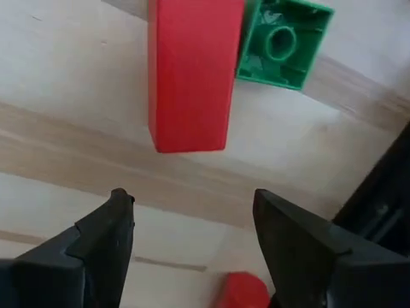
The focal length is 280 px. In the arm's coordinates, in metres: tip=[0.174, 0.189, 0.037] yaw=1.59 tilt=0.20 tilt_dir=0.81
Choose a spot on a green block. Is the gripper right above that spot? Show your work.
Green block: pixel (284, 34)
Going straight down, the gripper lands at: (173, 148)
Gap right in the image ≈ 0.048 m
Gap up in the image ≈ 0.057 m
Image right, in the arm's axes = (cos(yaw), sin(yaw)) = (cos(1.59), sin(1.59)) = (-0.019, 1.000)
Image up, in the arm's axes = (-sin(yaw), cos(yaw)) = (-1.000, -0.019)
Move = gap right × image right + gap up × image up = 0.048 × (-0.019, 1.000) + 0.057 × (-1.000, -0.019) = (-0.058, 0.047) m
Goal = tip + move = (0.174, 0.189) + (-0.058, 0.047) = (0.116, 0.236) m
Length of the move = √((-0.058)² + 0.047²) = 0.075 m
Lined up (within 0.02 m)? 0.075 ≥ 0.02, so no
